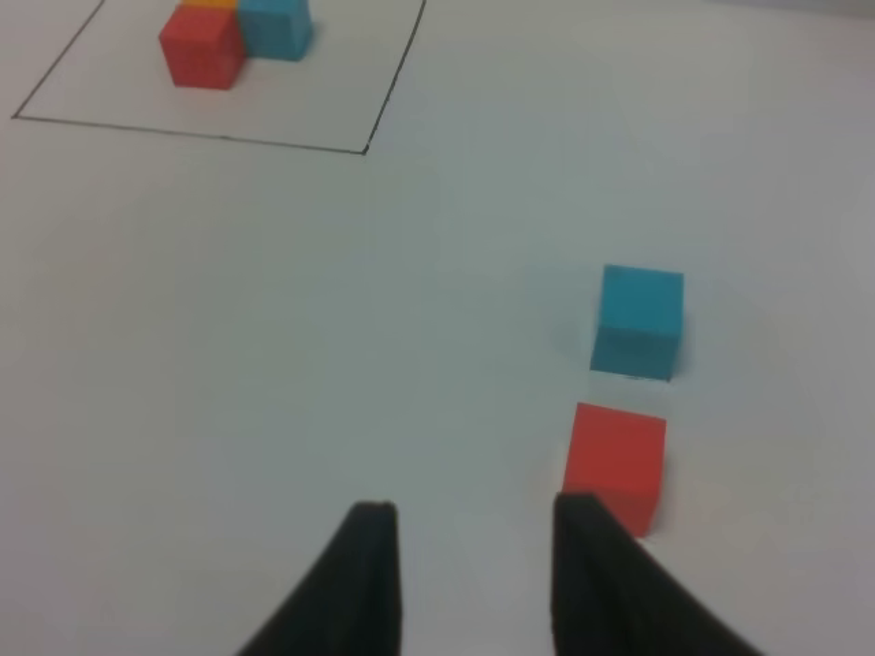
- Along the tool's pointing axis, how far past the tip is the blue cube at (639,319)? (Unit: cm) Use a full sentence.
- In the pointing direction, the distance still to close between the jaws and the blue cube at (639,319) is 27.6 cm.
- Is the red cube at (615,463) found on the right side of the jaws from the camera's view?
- yep
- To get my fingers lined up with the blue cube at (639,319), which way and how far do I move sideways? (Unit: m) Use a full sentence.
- With respect to the gripper tips, the lateral displacement of the blue cube at (639,319) is 0.096 m right.
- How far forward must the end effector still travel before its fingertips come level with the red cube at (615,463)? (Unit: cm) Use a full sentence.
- For the fingertips to be even with the red cube at (615,463), the arm must advance 20.5 cm.
